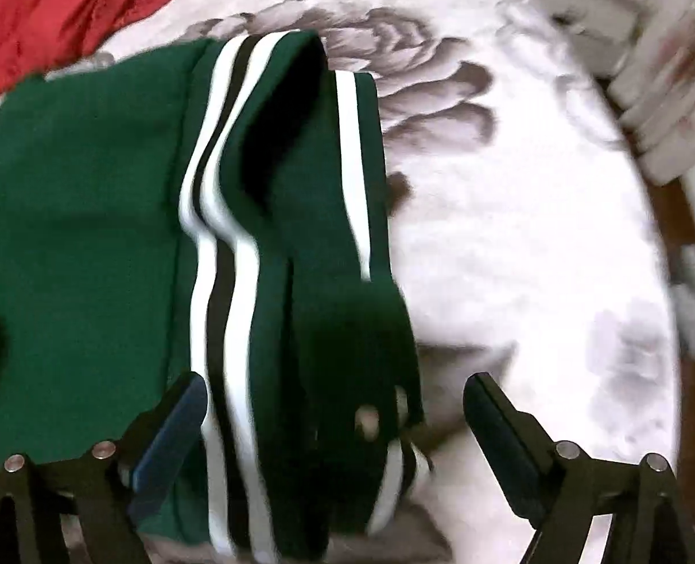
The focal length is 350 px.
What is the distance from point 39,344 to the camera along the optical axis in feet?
0.425

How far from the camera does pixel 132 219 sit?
0.499 feet

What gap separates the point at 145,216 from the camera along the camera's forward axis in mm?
153

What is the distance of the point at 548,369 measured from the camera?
20.4 cm
